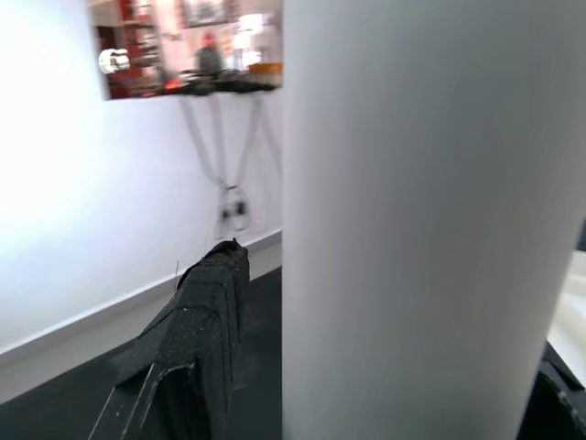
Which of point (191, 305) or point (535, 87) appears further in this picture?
point (191, 305)

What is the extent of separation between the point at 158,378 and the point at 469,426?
0.052m

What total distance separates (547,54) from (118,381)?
83mm

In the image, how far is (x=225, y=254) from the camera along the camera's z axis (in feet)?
0.312

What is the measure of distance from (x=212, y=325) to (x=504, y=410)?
53 millimetres

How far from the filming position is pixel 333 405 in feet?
0.220

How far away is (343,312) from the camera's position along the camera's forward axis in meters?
0.061

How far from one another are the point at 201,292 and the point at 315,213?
3.2 centimetres

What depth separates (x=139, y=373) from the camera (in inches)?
2.47

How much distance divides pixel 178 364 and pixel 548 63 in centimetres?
7.1

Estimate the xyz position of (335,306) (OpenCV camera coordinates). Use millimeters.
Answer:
(7, 15, 62)

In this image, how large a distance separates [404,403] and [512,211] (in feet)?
0.116

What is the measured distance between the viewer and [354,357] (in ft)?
0.202

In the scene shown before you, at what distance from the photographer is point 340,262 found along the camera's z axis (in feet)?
0.198

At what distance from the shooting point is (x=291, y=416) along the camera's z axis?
0.239 feet

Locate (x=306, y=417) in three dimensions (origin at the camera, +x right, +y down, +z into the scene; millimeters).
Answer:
(2, 38, 71)

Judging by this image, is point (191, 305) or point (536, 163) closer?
point (536, 163)

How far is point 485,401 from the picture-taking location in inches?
2.40

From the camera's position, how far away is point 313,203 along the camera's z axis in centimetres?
6.2

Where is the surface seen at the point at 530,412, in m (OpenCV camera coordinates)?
(0.041, 0.034, 0.064)
